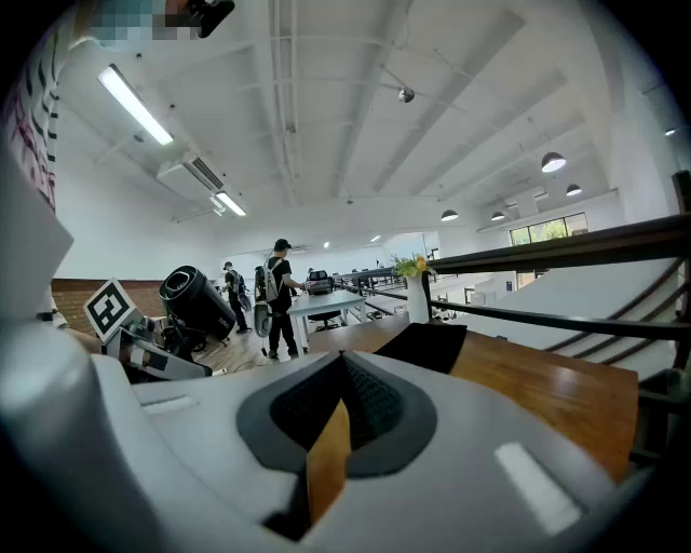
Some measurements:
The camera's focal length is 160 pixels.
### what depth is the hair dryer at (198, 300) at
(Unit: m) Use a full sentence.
The distance from the camera to the hair dryer at (198, 300) comes out to 0.18 m.

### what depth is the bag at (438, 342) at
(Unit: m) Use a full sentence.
The distance from the camera to the bag at (438, 342) comes out to 0.54 m.

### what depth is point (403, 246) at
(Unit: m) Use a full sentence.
The distance from the camera to point (403, 246) comes out to 5.51 m.

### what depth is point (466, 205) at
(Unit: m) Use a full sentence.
The distance from the camera to point (466, 205) comes out to 5.31 m.

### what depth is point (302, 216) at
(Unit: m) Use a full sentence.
The distance from the camera to point (302, 216) comes out to 4.87 m.

